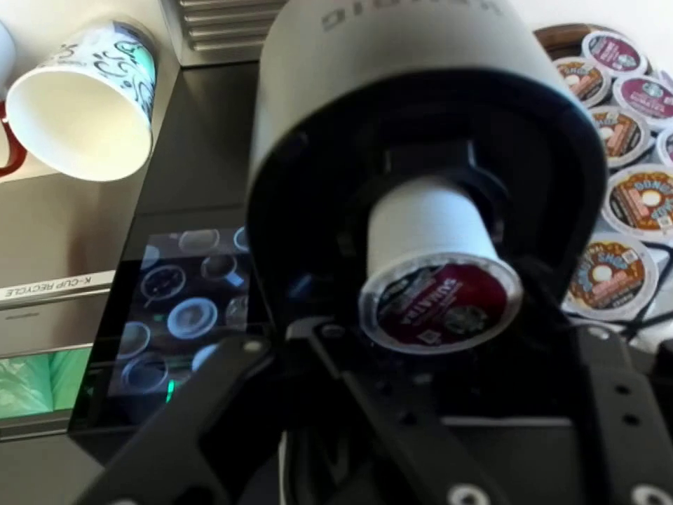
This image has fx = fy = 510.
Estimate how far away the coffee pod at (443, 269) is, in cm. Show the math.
Real span ≈ 5.2 cm
Edge pixels: (432, 353), (455, 184)
Span in pixels = √((455 - 432)² + (353 - 184)²) = 171 px
Distance from the camera = focal length · real span / span in pixels = 510 · 5.2 / 171 = 15.5 cm
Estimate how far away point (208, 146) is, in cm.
31.2
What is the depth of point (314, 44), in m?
0.160
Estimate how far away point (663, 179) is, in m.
0.287
